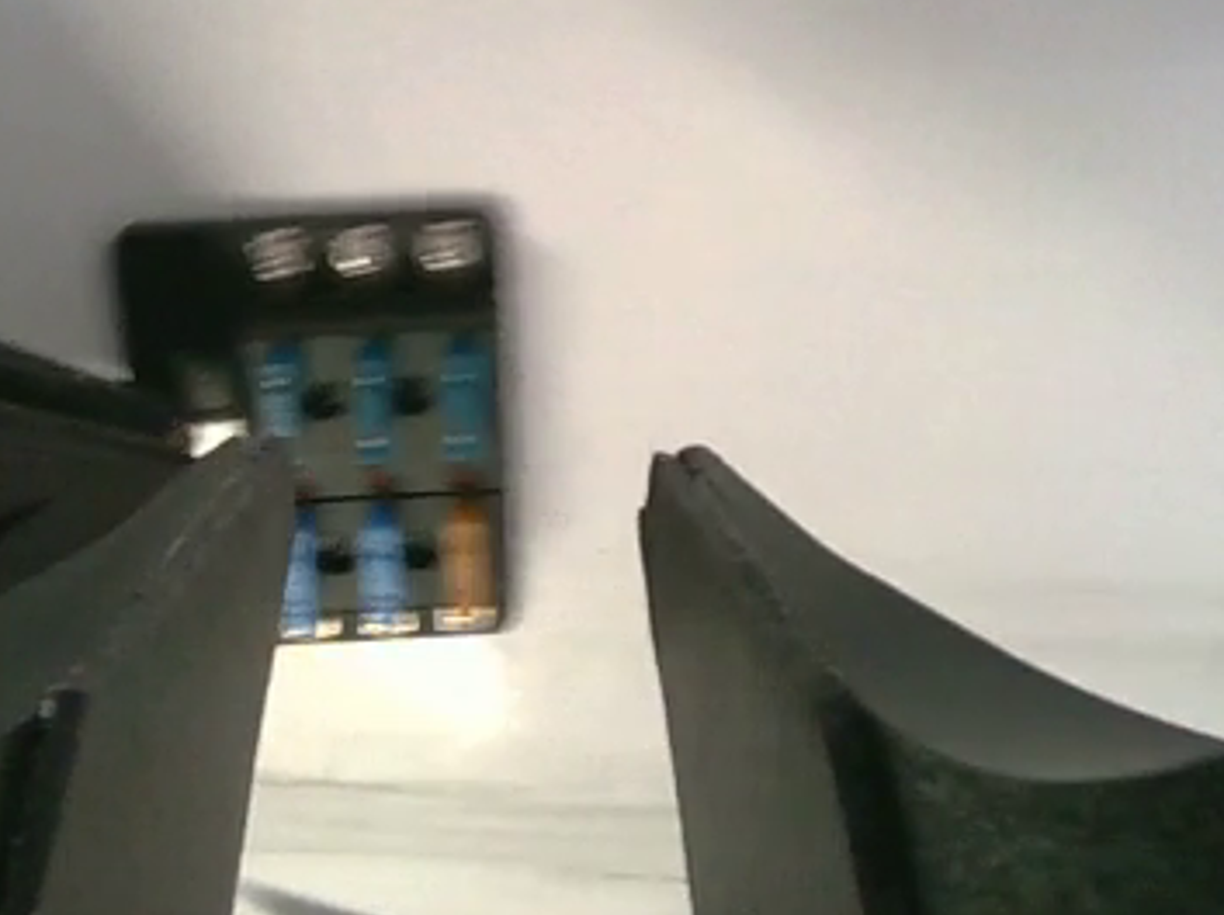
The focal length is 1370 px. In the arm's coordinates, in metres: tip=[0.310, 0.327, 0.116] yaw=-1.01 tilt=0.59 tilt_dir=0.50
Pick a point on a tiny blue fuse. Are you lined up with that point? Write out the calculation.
Tiny blue fuse: pixel (369, 369)
Going straight down, the gripper lands at: (441, 256)
Offset right in the image: about -0.013 m
Offset up in the image: about -0.017 m
Image right, in the arm's axes = (cos(yaw), sin(yaw)) = (cos(-1.01), sin(-1.01)) = (0.532, -0.847)
Image up, in the arm's axes = (-sin(yaw), cos(yaw)) = (0.847, 0.532)
Move = offset right * image right + offset up * image up = -0.013 * (0.532, -0.847) + (-0.017) * (0.847, 0.532) = (-0.021, 0.002) m
New position = tip + move = (0.310, 0.327) + (-0.021, 0.002) = (0.289, 0.329) m
Distance to move = sqrt((-0.021)^2 + 0.002^2) = 0.021 m
Lined up (within 0.02 m)? 0.021 >= 0.02, so no
